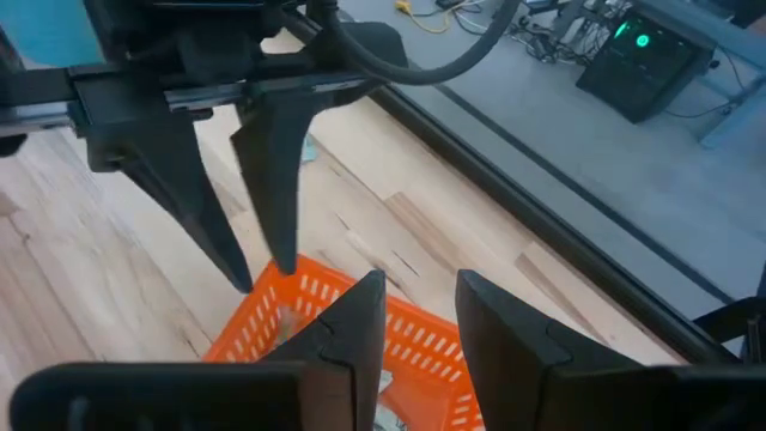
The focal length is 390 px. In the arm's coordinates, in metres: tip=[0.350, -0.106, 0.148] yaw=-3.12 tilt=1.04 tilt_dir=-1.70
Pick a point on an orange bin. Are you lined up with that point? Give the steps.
Orange bin: pixel (429, 396)
Where the gripper would land if lowered vertically: (338, 411)
Gap right in the picture ≈ 0.058 m
Gap up in the picture ≈ 0.011 m
Picture right, in the arm's axes = (cos(yaw), sin(yaw)) = (cos(-3.12), sin(-3.12)) = (-1.000, -0.022)
Picture up, in the arm's axes = (-sin(yaw), cos(yaw)) = (0.022, -1.000)
Move = gap right × picture right + gap up × picture up = 0.058 × (-1.000, -0.022) + 0.011 × (0.022, -1.000) = (-0.058, -0.012) m
Goal = tip + move = (0.350, -0.106) + (-0.058, -0.012) = (0.292, -0.118) m
Length of the move = √((-0.058)² + (-0.012)²) = 0.059 m
Lined up (within 0.02 m)? 0.059 ≥ 0.02, so no
